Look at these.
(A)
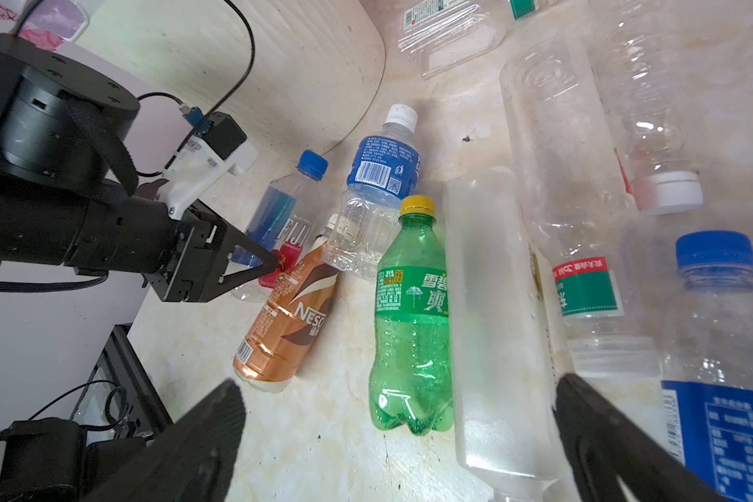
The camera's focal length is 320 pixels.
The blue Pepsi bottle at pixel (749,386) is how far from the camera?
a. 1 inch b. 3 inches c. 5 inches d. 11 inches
c
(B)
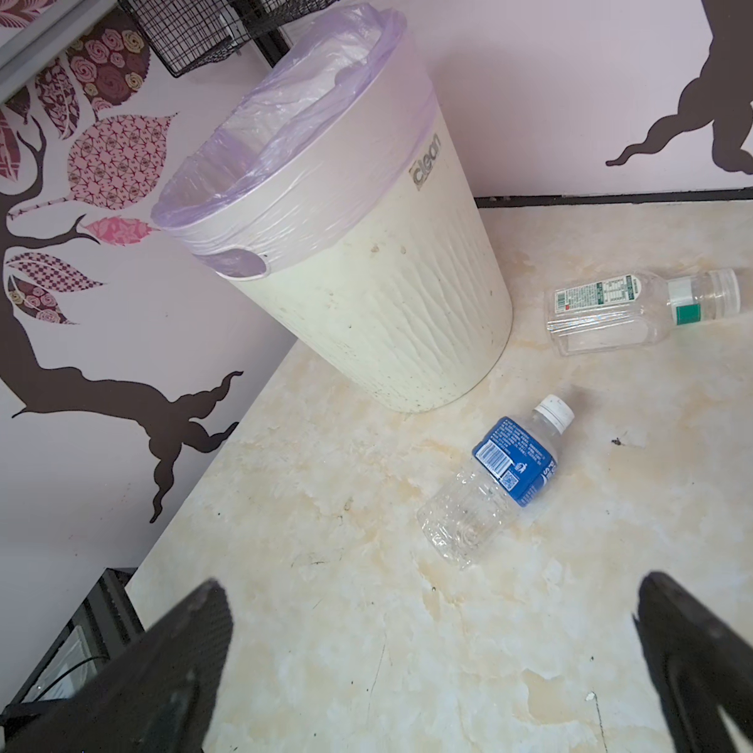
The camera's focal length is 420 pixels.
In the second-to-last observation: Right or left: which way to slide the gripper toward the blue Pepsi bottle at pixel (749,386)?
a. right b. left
a
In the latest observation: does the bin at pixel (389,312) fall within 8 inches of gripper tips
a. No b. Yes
a
